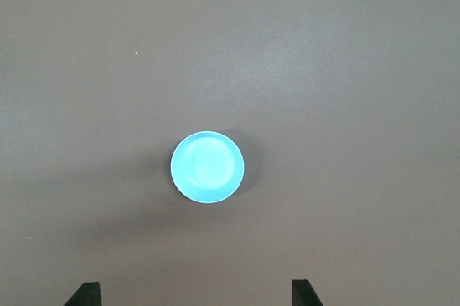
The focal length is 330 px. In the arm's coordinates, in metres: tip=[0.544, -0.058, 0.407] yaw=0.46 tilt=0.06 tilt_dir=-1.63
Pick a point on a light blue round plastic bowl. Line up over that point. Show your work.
Light blue round plastic bowl: pixel (208, 162)
Going straight down, the gripper lands at: (217, 162)
Gap right in the image ≈ -0.016 m
Gap up in the image ≈ 0.000 m
Image right, in the arm's axes = (cos(yaw), sin(yaw)) = (cos(0.46), sin(0.46)) = (0.896, 0.444)
Image up, in the arm's axes = (-sin(yaw), cos(yaw)) = (-0.444, 0.896)
Move = gap right × image right + gap up × image up = -0.016 × (0.896, 0.444) + 0.000 × (-0.444, 0.896) = (-0.014, -0.007) m
New position = tip + move = (0.544, -0.058) + (-0.014, -0.007) = (0.530, -0.065) m
Length of the move = √((-0.014)² + (-0.007)²) = 0.016 m
Lined up before the move (within 0.02 m)? 0.016 < 0.02, so yes
